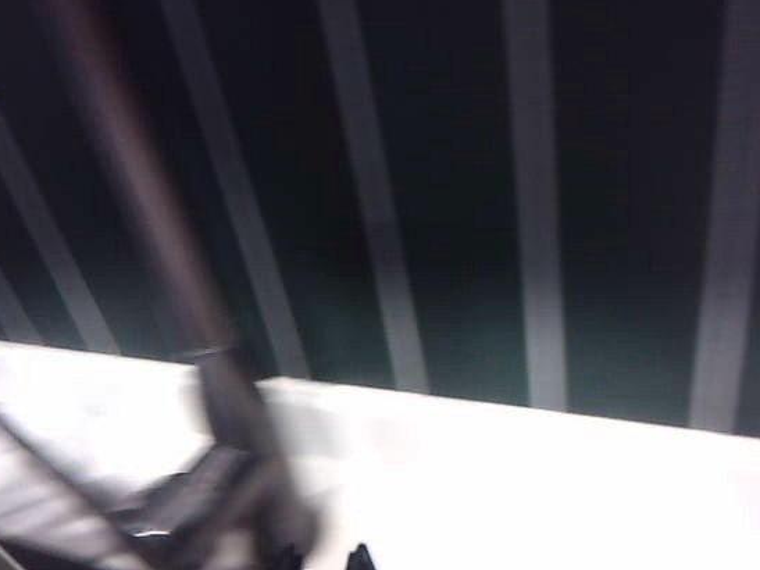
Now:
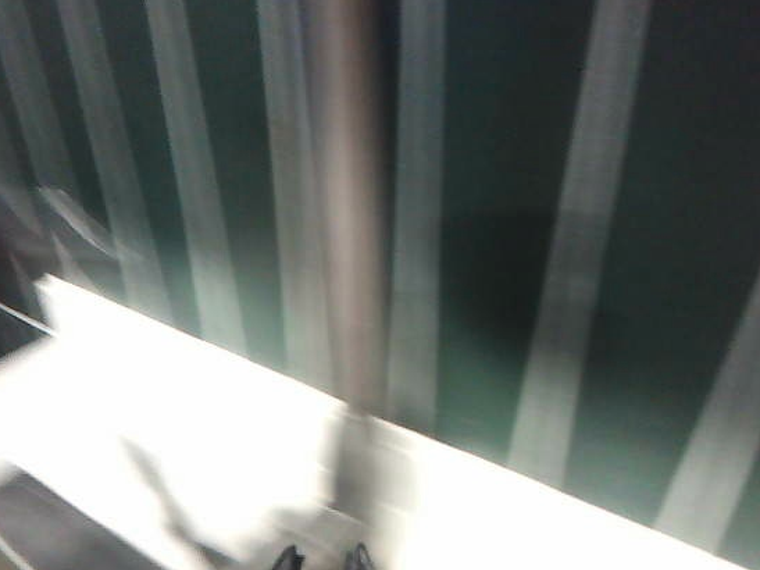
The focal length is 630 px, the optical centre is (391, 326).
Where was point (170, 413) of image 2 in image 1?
[73, 436]
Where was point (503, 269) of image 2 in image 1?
[321, 204]
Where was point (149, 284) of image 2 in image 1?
[18, 313]
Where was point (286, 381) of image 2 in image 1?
[172, 371]
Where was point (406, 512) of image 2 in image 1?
[312, 461]
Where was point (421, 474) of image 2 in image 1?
[314, 420]
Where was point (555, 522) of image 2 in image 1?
[434, 425]
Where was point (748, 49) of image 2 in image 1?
out of view
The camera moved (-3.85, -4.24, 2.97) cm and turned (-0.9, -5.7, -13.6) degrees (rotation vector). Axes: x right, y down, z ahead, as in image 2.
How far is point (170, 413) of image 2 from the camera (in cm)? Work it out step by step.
In image 1: (73, 436)
Lens distortion: small
Corrected for the turn = (73, 436) rotated by (0.9, 5.7, 13.6) degrees = (133, 354)
Parallax in y = 354 - 413 = -59 px
Pixels from centre = 354 - 326 = 28 px
Depth = (focal length * move down - pixels from centre * move ahead) / parallax = (630 * (-4.24) - 28 * 2.97) / (-59) = (-2671.2 - 83.16) / (-59) = -2754.36 / (-59) = 46.7 cm
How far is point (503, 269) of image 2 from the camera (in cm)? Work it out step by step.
In image 1: (321, 204)
Lens distortion: small
Corrected for the turn = (321, 204) rotated by (0.9, 5.7, 13.6) degrees = (415, 189)
Parallax in x = 415 - 503 = -88 px
Pixels from centre = 415 - 391 = 24 px
Depth = (focal length * move right - pixels from centre * move ahead) / parallax = (630 * (-3.85) - 24 * 2.97) / (-88) = (-2425.5 - 71.28) / (-88) = -2496.78 / (-88) = 28.4 cm
